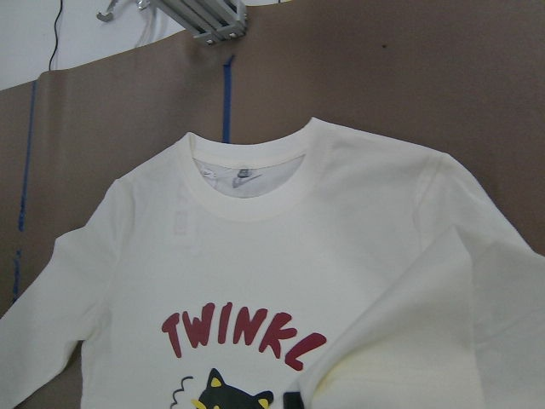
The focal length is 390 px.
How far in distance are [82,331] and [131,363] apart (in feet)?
0.331

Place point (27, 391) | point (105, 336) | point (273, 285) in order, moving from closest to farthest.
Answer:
point (273, 285) < point (105, 336) < point (27, 391)

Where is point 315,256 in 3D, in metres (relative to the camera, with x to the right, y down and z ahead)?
(0.041, 0.053, 0.388)

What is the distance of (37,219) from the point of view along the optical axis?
64.0 cm

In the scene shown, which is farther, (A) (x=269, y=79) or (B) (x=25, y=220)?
(B) (x=25, y=220)

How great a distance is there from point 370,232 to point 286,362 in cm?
15.0

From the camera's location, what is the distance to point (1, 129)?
29.11 inches

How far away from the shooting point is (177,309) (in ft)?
1.472

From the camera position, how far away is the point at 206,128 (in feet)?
1.621

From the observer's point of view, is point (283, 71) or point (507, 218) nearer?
point (507, 218)

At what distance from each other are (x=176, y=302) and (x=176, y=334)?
0.036 m

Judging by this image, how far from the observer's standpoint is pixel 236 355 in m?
0.408

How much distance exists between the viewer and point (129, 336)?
46.8cm

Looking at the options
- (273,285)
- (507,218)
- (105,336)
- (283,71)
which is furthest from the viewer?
(105,336)

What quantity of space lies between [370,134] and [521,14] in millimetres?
166

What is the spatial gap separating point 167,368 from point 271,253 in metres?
0.180

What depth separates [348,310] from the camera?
0.364 m

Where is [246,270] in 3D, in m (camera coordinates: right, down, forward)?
(-0.029, 0.072, 0.419)

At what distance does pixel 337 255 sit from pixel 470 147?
0.154m

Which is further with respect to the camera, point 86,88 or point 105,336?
point 86,88

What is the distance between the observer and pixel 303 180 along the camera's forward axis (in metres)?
0.407

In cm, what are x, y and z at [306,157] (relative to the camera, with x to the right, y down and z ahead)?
(3.5, -4.8, 41.0)

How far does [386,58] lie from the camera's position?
15.79 inches
